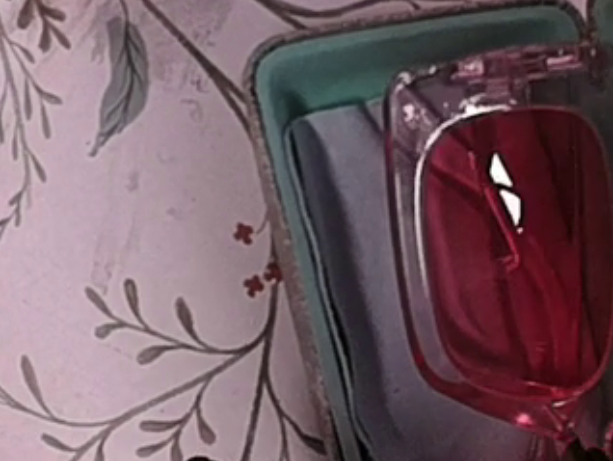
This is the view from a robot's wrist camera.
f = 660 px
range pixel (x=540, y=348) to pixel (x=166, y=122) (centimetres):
8.5
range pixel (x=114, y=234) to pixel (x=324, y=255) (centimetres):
4.2
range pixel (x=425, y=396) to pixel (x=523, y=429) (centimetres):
2.3
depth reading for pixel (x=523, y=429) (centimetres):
12.9
